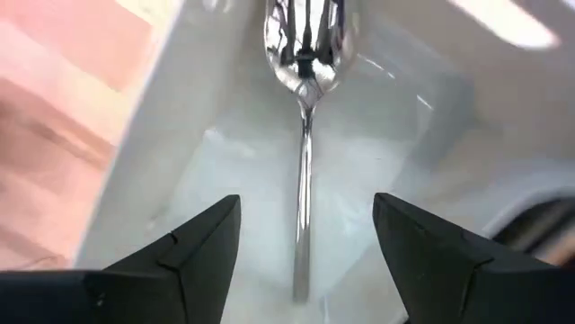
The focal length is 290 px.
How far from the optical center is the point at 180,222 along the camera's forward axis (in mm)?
195

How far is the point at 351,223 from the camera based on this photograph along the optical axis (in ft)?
0.60

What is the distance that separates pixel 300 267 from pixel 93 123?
6.28 inches

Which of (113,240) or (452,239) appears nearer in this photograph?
(452,239)

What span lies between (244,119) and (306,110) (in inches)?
1.50

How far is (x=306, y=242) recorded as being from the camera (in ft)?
0.62

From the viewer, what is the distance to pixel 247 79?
16.4 centimetres

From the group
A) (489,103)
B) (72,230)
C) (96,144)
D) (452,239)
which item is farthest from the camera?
(72,230)

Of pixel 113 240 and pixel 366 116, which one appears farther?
pixel 113 240

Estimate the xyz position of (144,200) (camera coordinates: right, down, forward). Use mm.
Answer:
(-93, 26, 191)

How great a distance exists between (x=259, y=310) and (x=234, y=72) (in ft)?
0.55

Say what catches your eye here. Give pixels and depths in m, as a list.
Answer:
- metal spoon [305, 90]: 0.143 m

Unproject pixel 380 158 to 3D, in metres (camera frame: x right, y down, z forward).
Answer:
(0.055, -0.001, 0.171)

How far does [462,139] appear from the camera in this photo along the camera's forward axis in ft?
0.52

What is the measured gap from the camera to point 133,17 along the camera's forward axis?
157 millimetres

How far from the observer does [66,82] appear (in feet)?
0.56

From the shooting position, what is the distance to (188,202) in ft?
0.62

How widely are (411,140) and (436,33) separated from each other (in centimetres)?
5.7
